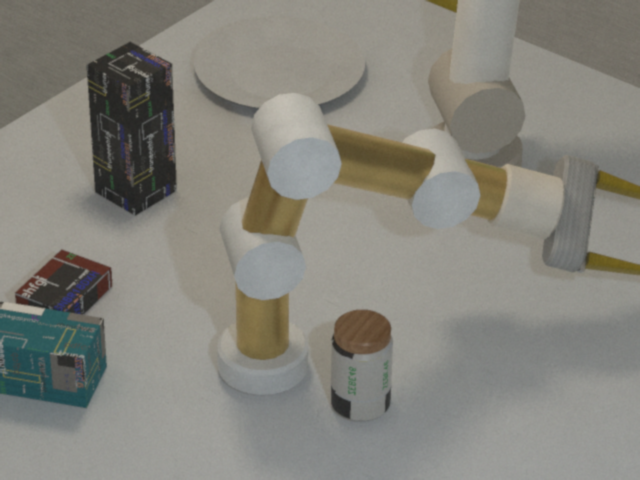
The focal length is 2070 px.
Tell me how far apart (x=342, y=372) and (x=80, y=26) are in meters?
2.577

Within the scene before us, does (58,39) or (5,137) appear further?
(58,39)

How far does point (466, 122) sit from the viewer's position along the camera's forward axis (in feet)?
7.978

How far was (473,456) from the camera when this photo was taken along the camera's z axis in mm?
2126

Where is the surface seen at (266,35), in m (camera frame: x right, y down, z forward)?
(-0.071, -0.273, 2.754)

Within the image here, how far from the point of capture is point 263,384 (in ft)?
7.162

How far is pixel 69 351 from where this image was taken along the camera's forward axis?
2143 millimetres

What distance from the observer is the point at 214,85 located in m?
2.645

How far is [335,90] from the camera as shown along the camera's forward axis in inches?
104.00

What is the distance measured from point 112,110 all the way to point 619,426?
0.686m

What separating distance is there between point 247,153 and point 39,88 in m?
1.898

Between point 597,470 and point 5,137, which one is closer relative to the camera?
point 597,470

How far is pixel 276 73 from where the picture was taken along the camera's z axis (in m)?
2.691

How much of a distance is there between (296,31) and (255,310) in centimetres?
70.4

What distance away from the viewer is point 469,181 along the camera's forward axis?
2165mm

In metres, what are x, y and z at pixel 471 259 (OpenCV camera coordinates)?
(0.175, 0.023, 2.389)

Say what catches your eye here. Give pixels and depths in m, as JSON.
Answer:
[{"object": "plate", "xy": [279, 61], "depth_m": 2.714}, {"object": "jar", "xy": [361, 365], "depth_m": 2.112}]

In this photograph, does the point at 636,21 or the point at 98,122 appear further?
the point at 636,21
